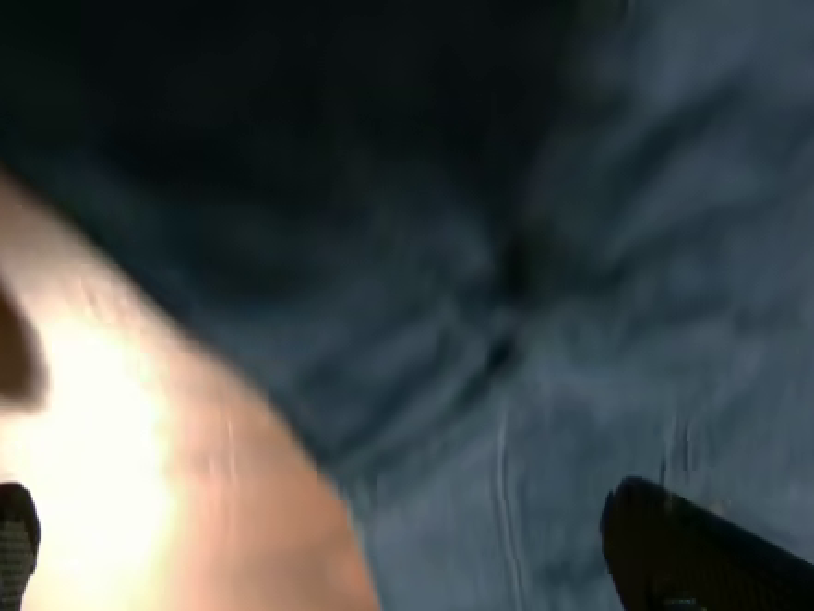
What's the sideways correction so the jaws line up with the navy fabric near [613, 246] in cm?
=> right 7.2 centimetres
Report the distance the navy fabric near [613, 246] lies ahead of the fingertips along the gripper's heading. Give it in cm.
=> 6.5 centimetres
